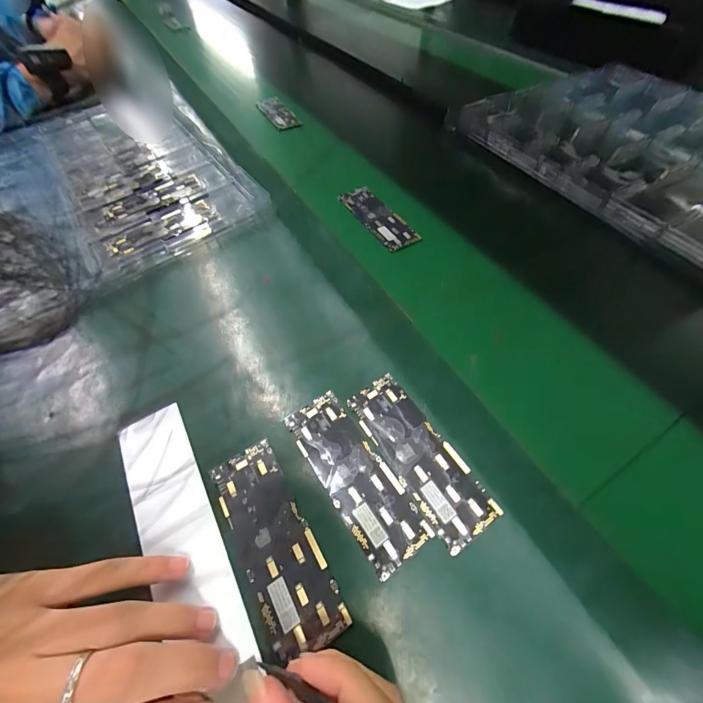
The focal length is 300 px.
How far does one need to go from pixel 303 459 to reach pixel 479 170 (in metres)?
0.497

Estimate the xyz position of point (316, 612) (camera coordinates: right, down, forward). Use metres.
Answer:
(-0.021, 0.153, 0.178)

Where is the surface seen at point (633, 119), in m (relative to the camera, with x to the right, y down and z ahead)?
(0.445, -0.365, 0.478)

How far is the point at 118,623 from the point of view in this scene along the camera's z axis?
0.151 metres

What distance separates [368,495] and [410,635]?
3.01 inches

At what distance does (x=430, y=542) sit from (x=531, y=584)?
6.2 centimetres

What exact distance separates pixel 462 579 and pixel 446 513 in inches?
1.44

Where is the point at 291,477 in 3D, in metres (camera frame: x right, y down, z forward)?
(-0.043, 0.091, 0.218)

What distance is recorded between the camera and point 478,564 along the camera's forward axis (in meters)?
0.189

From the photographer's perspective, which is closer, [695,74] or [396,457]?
[396,457]

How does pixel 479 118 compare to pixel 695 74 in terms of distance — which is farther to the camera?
pixel 695 74

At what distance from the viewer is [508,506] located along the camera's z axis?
0.661 ft

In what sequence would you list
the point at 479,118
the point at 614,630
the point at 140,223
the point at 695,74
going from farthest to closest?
1. the point at 695,74
2. the point at 479,118
3. the point at 140,223
4. the point at 614,630

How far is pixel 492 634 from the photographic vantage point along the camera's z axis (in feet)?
0.571

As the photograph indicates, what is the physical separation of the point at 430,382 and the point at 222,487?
18.1cm

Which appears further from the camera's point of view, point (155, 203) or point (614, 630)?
point (155, 203)

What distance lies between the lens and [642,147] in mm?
438

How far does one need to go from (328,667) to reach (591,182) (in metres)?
0.529

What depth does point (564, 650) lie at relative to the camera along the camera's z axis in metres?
0.167

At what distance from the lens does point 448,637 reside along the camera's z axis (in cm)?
17.5

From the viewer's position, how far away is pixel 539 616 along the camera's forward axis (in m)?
0.175

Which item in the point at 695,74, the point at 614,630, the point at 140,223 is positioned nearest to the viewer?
the point at 614,630

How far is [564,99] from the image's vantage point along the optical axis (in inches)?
19.89
